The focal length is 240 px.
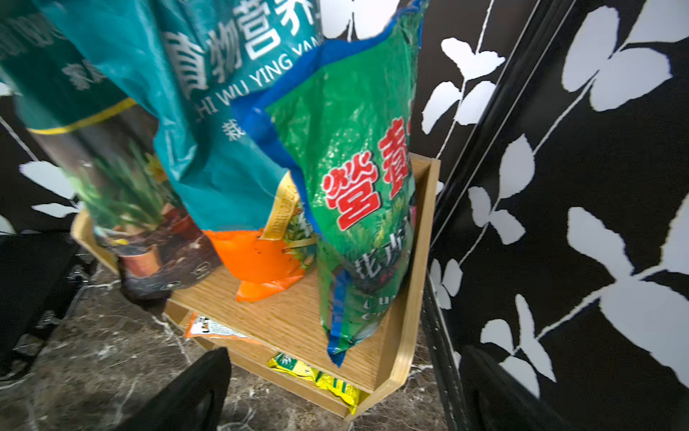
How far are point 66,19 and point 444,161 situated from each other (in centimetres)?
56.5

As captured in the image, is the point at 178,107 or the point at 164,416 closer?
the point at 164,416

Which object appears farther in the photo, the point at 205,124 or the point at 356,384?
the point at 356,384

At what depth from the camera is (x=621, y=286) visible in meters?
0.28

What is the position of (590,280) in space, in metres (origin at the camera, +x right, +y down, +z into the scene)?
(0.319, 0.069, 0.307)

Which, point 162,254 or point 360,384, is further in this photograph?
point 360,384

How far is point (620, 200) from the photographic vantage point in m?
0.28

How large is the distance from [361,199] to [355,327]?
134 mm

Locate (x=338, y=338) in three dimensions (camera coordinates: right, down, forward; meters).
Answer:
(-0.002, 0.108, 0.240)

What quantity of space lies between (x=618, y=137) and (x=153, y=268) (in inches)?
19.80

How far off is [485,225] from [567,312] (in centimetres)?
19.8

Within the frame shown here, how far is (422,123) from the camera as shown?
1.569 feet

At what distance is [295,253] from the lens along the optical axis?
0.727 ft

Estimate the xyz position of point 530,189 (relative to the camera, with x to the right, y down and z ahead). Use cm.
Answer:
(31.0, -5.0, 39.3)

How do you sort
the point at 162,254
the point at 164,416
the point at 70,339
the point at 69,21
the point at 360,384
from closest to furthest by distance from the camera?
the point at 164,416
the point at 69,21
the point at 162,254
the point at 360,384
the point at 70,339

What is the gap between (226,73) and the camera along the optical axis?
153 mm

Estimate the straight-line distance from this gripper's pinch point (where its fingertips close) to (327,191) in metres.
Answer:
0.07

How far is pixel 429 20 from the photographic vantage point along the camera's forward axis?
358 mm

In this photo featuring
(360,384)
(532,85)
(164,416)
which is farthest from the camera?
(532,85)

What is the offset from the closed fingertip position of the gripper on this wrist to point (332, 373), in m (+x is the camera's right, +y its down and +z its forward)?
(-0.009, 0.087, 0.140)

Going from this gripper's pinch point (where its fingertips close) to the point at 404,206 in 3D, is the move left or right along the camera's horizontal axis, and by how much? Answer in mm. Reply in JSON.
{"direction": "right", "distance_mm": 39}

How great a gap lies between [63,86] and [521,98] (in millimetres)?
556

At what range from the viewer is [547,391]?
363mm

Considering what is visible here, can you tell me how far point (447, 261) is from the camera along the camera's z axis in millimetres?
639

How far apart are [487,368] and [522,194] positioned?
431mm

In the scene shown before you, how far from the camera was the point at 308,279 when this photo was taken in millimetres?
292

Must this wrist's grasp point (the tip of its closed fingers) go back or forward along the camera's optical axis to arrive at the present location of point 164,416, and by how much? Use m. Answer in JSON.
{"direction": "back", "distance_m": 0.032}
